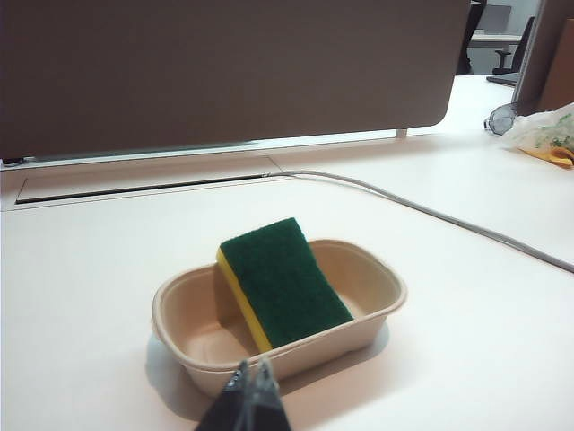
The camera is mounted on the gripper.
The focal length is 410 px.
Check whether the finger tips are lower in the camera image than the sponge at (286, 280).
Yes.
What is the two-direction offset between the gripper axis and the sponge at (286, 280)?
The gripper should go 0.1 centimetres right and 11.5 centimetres down.
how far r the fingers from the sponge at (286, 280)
Around 21.7 centimetres, I'd say.
